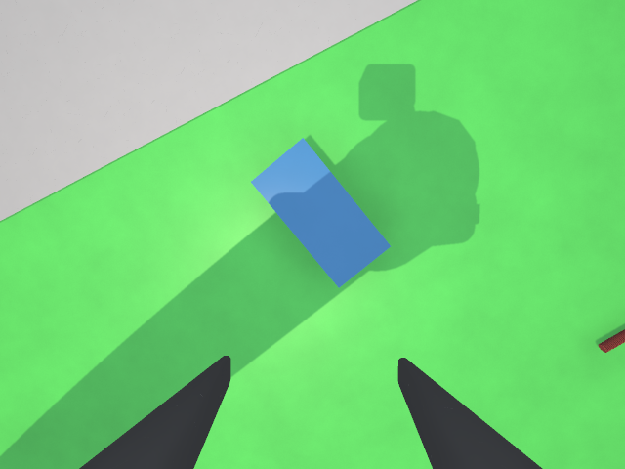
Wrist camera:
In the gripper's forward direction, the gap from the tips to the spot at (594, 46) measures 16cm.
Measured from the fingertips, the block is 14cm away.
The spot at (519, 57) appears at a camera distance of 27cm.
